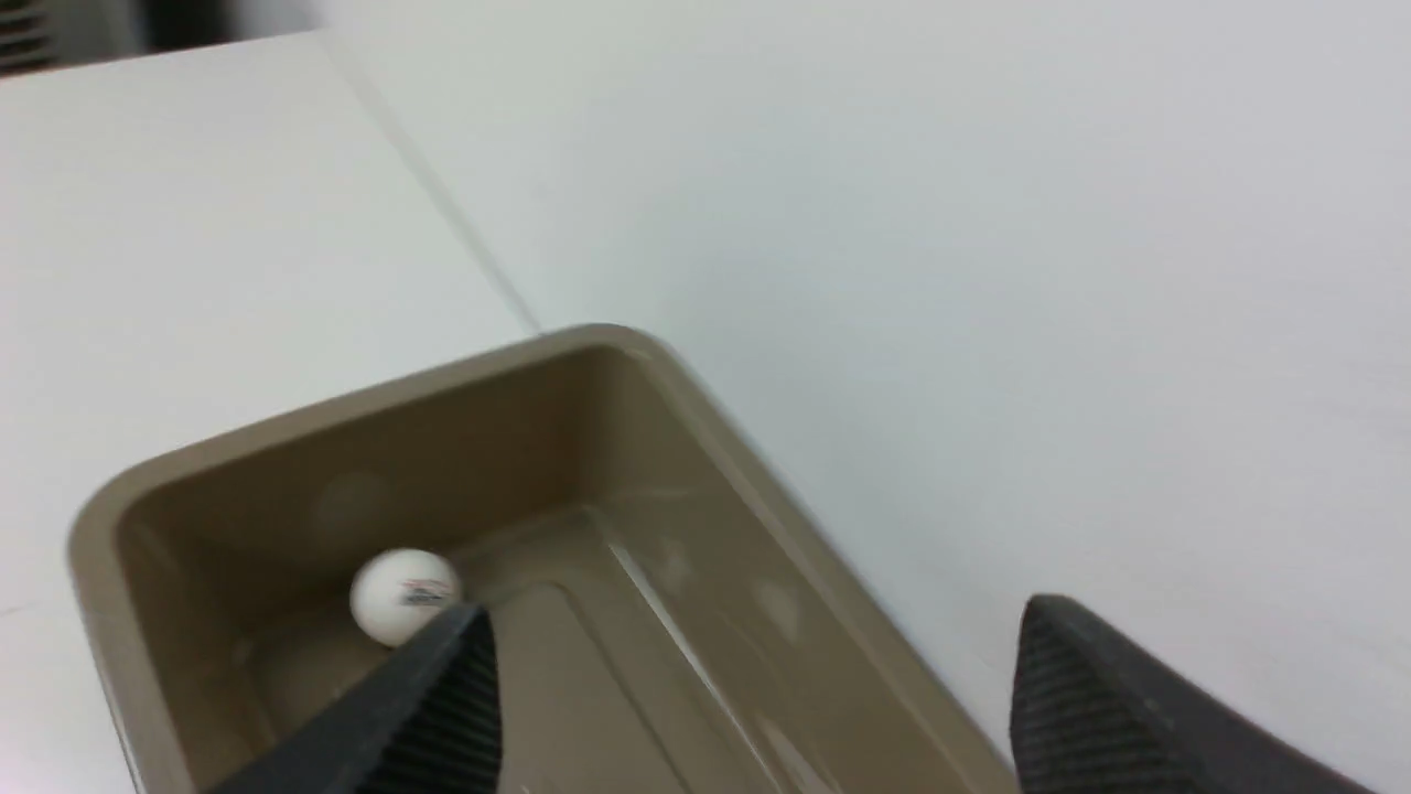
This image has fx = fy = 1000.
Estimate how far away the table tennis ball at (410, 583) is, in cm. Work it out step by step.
True span ≈ 4.3 cm
Endpoints: (357, 624), (444, 558)
Apparent span = √((444 − 357)² + (624 − 558)²) = 109 px
Depth = focal length × true span ÷ apparent span = 1000 × 4.3 ÷ 109 = 39.4 cm
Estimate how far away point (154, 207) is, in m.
0.628
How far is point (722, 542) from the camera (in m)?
0.407
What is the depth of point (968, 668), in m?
0.354
